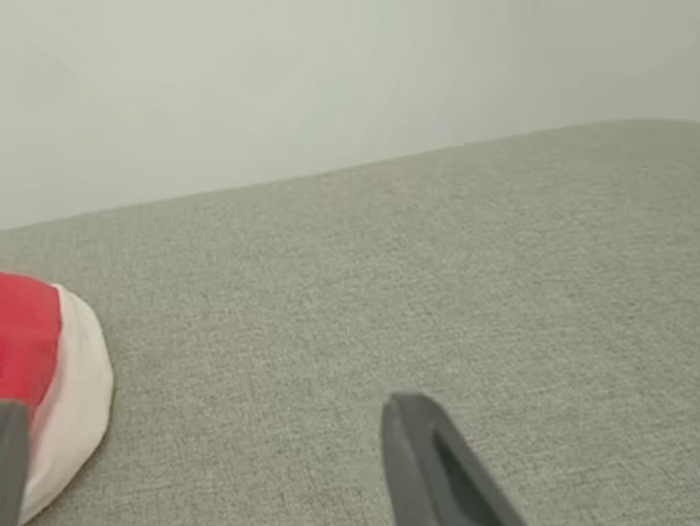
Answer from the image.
If I'm looking through this camera, how far away is the spot at pixel [411, 163]? Report lengths in cm.
50.5 cm.

How much distance separates the camera from the spot at pixel [583, 244]? Report lengths in cm.
37.8 cm.

Report the depth value at the spot at pixel [121, 310]. Report lengths in cm.
34.4 cm.

Which one is farther, camera-wise: the spot at pixel [508, 152] or the spot at pixel [243, 170]?
The spot at pixel [243, 170].

The spot at pixel [625, 314] is how far from the spot at pixel [121, 310]? Report lengths in cm.
18.8 cm.

